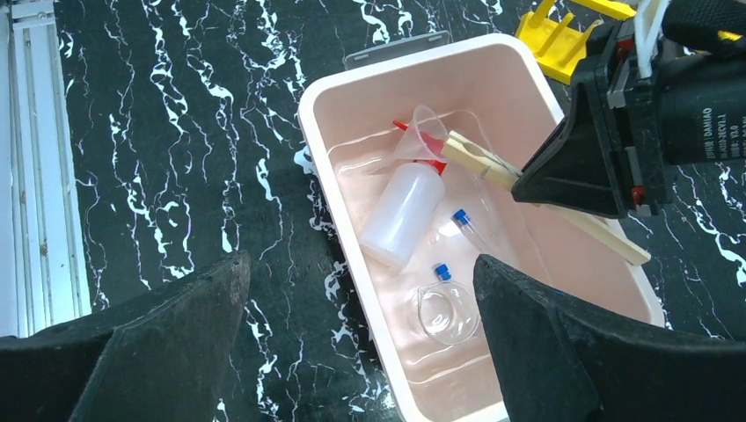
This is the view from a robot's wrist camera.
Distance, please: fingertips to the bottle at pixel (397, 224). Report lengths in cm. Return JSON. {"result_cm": 23}
